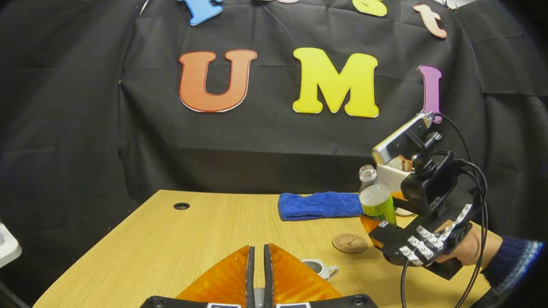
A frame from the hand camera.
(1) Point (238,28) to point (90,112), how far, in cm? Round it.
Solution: 70 cm or so.
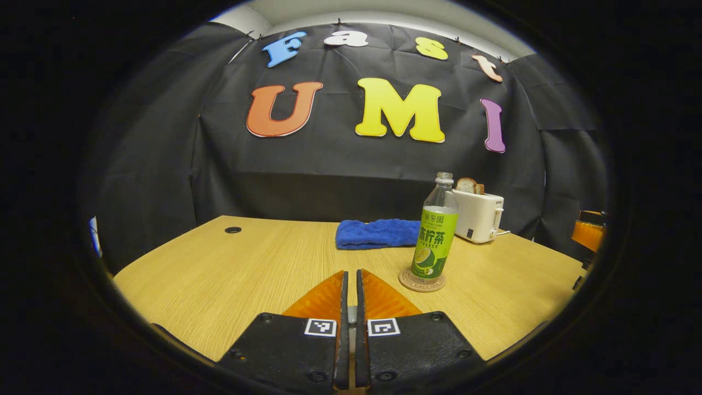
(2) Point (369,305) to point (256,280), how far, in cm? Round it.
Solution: 22 cm or so.
